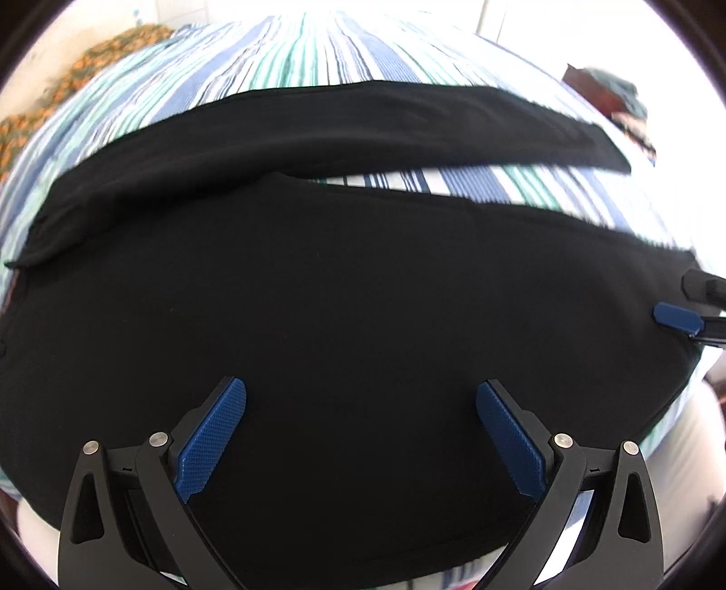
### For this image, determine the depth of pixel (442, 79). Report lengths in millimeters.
~298 mm

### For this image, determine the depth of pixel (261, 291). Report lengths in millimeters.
~137 mm

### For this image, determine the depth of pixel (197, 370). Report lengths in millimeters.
~116 mm

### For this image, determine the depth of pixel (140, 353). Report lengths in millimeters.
~115 mm

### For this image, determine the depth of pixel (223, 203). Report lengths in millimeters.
~167 mm

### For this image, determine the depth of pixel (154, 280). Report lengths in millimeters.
~136 mm

